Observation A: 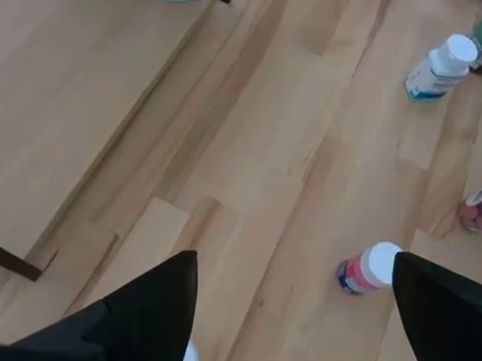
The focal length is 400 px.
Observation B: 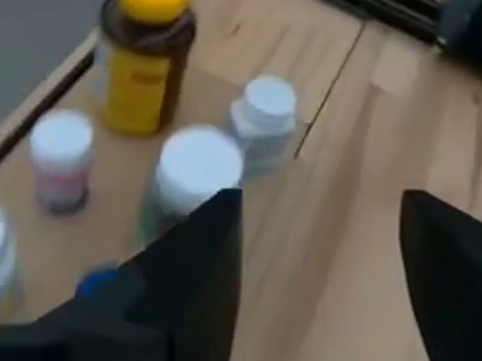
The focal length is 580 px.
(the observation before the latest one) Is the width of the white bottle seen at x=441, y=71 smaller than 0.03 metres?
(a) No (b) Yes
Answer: a
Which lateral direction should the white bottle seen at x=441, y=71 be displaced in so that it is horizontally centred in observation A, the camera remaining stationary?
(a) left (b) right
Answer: a
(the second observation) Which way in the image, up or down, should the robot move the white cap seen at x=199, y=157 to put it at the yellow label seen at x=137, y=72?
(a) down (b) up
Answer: b
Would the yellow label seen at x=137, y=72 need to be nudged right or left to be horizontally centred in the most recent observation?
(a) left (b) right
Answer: b
